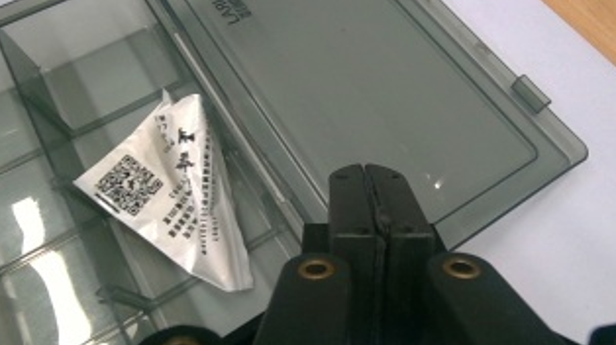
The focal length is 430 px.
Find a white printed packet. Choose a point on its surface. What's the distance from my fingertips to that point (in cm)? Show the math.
Where the fingertips would meet: pixel (360, 197), depth ~ 11.2 cm
White printed packet: pixel (157, 183), depth ~ 18.6 cm
Forward = object depth - fingertip depth = 18.6 - 11.2 = 7.4 cm
Right of the fingertips ~ -8.3 cm
Down from the fingertips ~ -0.2 cm
Total distance = sqrt(forward**2 + right**2 + down**2) = sqrt(7.4**2 + (-8.3)**2 + (-0.2)**2) = 11.1 cm
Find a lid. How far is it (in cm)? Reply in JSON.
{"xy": [354, 79], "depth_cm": 22.8}
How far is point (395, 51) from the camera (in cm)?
23.6
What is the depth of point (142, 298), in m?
0.179
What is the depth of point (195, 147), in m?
0.169
